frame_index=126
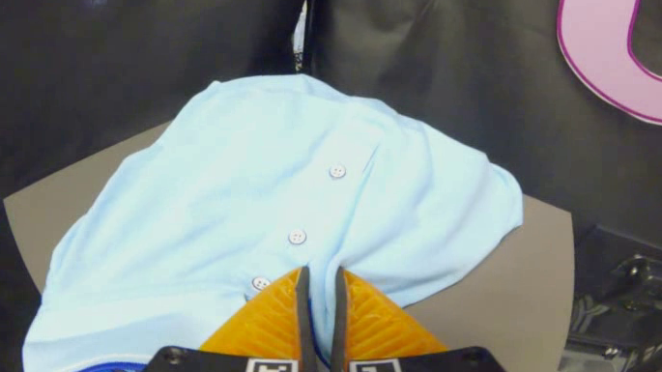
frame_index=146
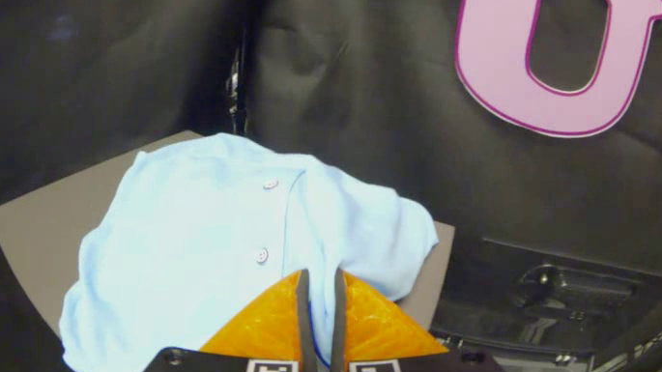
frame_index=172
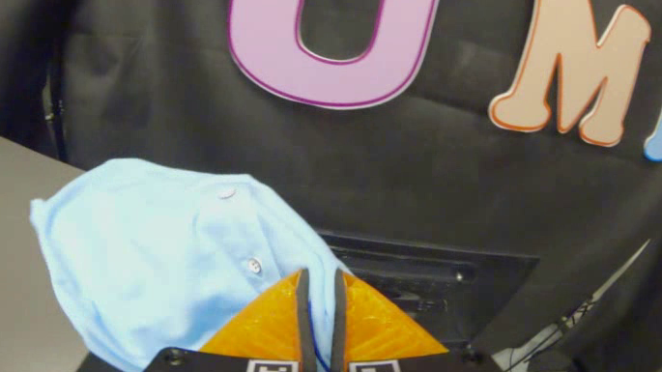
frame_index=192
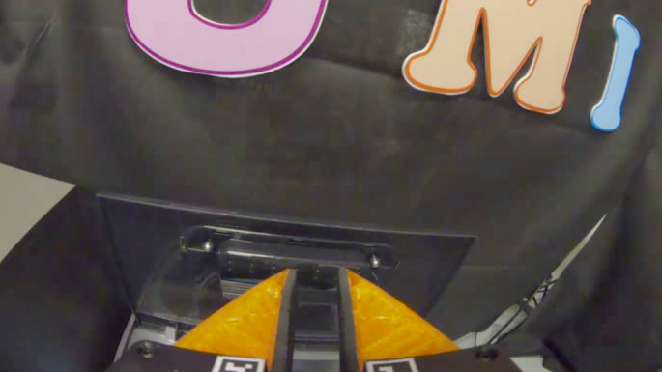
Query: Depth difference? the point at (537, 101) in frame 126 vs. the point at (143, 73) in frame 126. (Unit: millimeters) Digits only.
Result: 68
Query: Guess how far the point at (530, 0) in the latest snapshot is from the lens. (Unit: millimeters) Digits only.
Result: 319
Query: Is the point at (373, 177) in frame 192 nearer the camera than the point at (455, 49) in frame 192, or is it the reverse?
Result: point at (455, 49) in frame 192
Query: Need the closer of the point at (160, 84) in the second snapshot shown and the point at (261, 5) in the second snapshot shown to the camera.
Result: point at (160, 84) in the second snapshot shown
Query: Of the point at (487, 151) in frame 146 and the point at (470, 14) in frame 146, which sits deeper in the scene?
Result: point at (487, 151) in frame 146
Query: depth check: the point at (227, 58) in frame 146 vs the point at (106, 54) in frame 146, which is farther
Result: point at (227, 58) in frame 146
